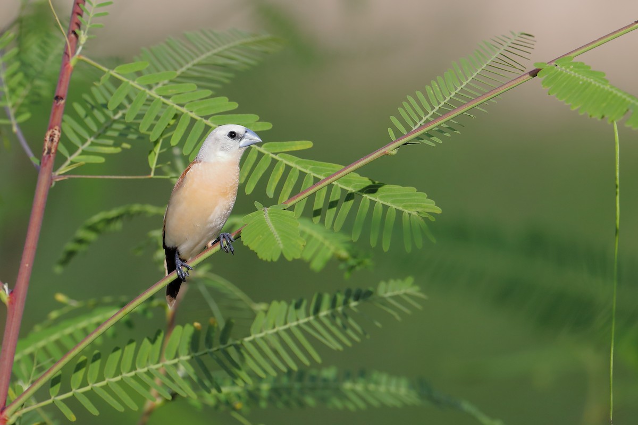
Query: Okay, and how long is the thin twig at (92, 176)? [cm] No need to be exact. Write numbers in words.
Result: Seven centimetres
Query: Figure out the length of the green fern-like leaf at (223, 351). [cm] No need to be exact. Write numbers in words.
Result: Twenty-five centimetres
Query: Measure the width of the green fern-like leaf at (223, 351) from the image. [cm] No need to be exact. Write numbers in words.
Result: Four centimetres
